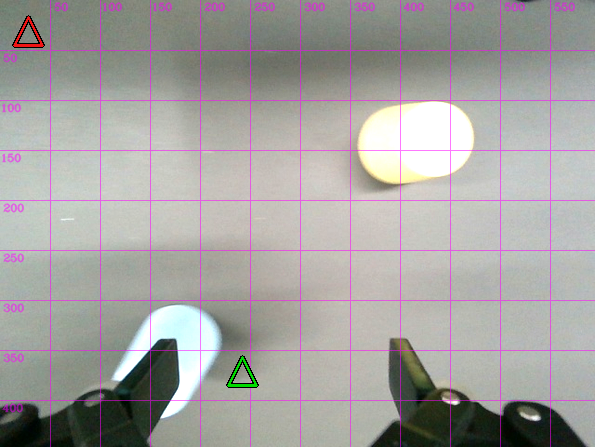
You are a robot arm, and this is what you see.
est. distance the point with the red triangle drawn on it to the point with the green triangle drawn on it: 38 centimetres.
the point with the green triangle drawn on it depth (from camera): 38 centimetres.
